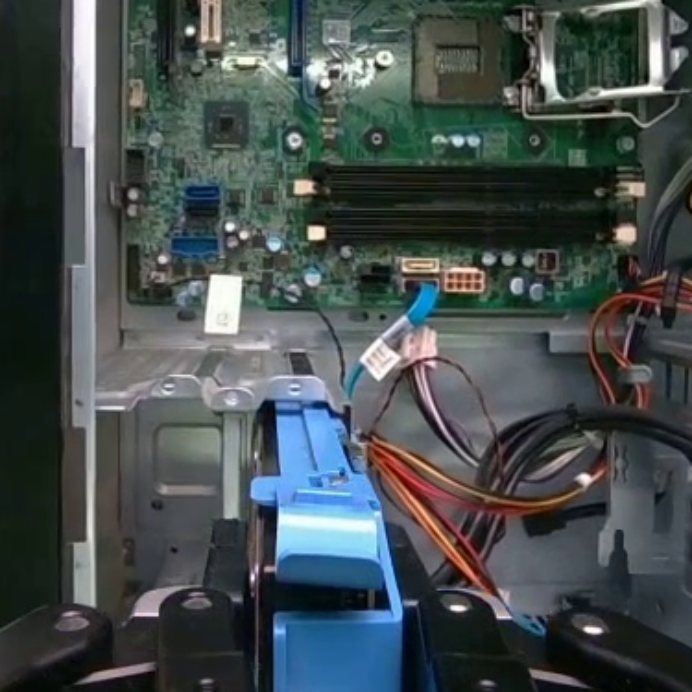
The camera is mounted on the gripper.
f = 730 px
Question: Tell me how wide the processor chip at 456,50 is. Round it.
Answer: About 0.04 m.

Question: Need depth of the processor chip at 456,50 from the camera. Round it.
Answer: About 0.34 m.

